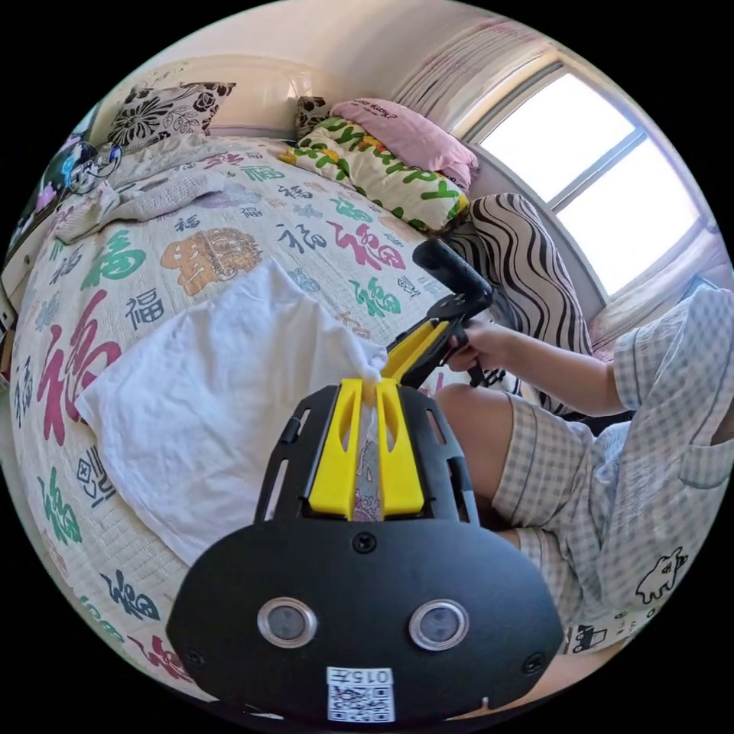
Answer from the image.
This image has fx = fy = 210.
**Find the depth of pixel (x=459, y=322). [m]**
0.215 metres

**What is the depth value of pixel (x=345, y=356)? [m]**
0.169 metres

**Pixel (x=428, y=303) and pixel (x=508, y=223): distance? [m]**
0.635 metres

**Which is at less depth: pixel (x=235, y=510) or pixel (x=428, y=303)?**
pixel (x=235, y=510)

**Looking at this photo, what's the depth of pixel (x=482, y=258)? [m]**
0.852 metres

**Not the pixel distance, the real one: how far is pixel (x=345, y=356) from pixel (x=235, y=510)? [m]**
0.200 metres

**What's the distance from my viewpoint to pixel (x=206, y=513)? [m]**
0.154 metres

